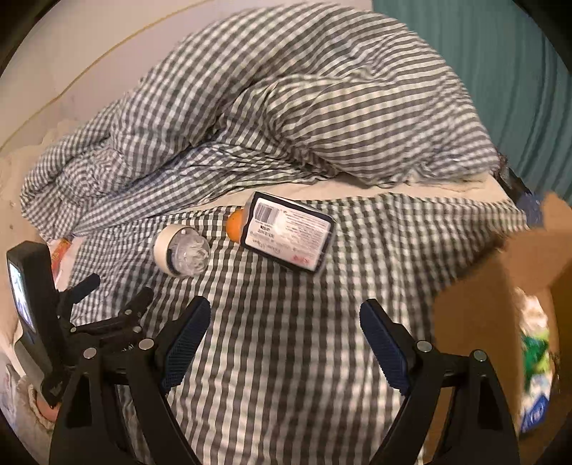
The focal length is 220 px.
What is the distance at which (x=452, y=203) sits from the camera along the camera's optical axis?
29.8 centimetres

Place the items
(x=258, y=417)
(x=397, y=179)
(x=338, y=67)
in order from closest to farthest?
(x=258, y=417) → (x=338, y=67) → (x=397, y=179)

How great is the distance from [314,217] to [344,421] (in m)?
0.256

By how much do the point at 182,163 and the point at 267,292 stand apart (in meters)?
0.301

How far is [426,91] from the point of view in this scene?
24.8 centimetres

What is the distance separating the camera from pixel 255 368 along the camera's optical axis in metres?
0.233

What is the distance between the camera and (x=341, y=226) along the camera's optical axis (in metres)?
0.344

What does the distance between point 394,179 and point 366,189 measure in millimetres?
57

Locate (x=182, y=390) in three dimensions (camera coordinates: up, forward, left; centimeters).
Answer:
(-20.0, 21.9, 13.9)

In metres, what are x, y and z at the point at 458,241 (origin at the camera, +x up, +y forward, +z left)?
(-0.004, 0.271, -0.272)

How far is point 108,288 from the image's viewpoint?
32.7cm

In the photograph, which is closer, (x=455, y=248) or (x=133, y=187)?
(x=455, y=248)

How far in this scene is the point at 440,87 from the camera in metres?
0.254

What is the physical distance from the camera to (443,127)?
279mm

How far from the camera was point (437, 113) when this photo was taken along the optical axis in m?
0.270

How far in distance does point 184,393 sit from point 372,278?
0.300 meters

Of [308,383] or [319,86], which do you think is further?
[319,86]

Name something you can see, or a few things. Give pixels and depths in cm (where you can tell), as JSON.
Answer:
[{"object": "white label", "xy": [288, 231], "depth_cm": 28.5}, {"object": "cardboard box", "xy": [501, 286]}, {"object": "teal curtain", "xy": [518, 72]}]
